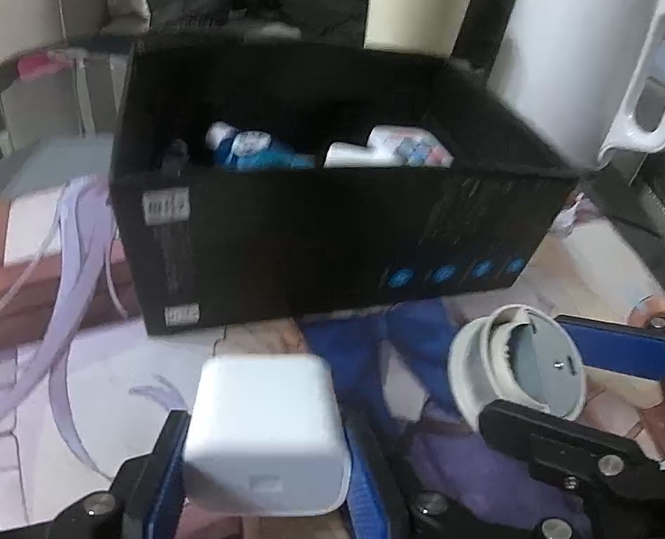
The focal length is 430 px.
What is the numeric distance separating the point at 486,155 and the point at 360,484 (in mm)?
176

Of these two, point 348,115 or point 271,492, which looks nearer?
point 271,492

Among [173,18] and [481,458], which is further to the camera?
[173,18]

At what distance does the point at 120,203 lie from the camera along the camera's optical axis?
0.105 metres

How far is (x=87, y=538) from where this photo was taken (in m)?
0.053

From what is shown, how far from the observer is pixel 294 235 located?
13.6cm

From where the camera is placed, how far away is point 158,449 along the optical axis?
0.287 ft

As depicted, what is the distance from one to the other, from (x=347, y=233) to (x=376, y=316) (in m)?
0.051

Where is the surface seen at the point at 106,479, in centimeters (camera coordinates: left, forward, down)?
(7.2, 11.3, 6.8)

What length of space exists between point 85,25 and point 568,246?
0.825 m

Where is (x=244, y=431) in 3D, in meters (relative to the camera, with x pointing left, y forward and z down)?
(0.020, 0.096, 0.039)

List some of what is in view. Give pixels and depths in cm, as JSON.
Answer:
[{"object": "white charger", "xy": [267, 439], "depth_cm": 9.5}, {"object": "disc", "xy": [521, 370], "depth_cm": 14.2}, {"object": "box", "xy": [325, 250], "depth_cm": 14.6}]

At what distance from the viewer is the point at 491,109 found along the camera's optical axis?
0.643 feet

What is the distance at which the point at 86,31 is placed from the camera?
0.619 m

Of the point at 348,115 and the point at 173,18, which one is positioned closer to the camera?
the point at 348,115

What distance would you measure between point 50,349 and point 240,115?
0.492ft

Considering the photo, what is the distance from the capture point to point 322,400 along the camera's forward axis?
0.106 m

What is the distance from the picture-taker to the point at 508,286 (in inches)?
8.18
